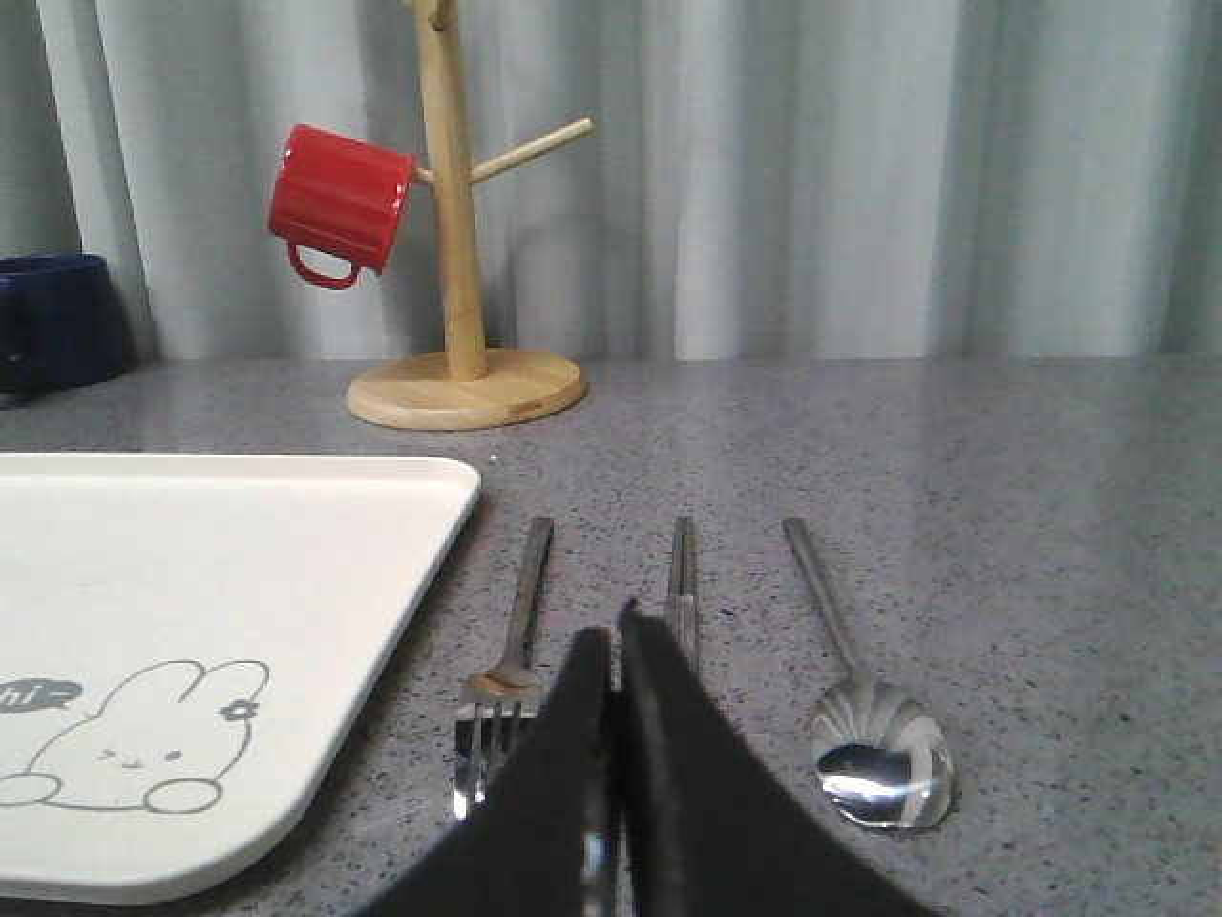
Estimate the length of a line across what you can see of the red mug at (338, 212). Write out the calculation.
True size ≈ 6.8 cm
Edge pixels: (273, 193), (396, 229)
Size in pixels = √((396 − 273)² + (229 − 193)²) = 128 px
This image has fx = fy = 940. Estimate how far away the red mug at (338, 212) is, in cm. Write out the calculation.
Distance = focal length × true size / size in pixels = 940 × 6.8 / 128 = 49.9 cm
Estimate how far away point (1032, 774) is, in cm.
25.9
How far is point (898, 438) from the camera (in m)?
0.511
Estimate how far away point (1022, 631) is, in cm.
32.6
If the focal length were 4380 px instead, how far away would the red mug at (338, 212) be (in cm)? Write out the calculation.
Distance = focal length × true size / size in pixels = 4380 × 6.8 / 128 = 232.7 cm
